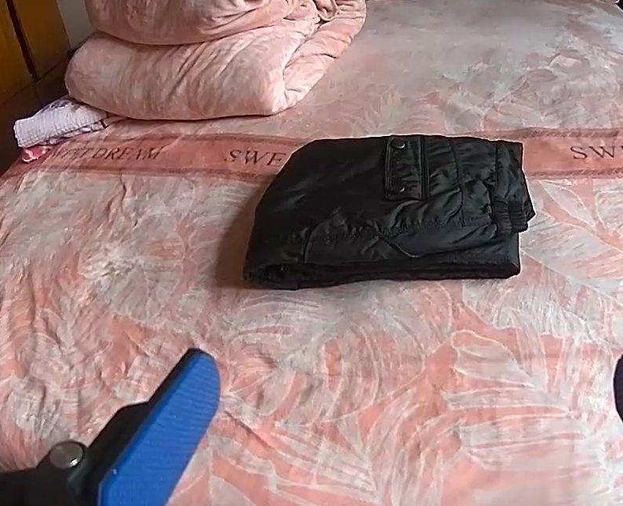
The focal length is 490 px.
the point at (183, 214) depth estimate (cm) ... 76.8
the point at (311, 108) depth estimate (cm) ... 95.2
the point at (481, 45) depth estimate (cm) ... 104.6
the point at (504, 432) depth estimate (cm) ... 39.5
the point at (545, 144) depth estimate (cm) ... 70.1
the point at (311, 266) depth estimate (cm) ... 57.1
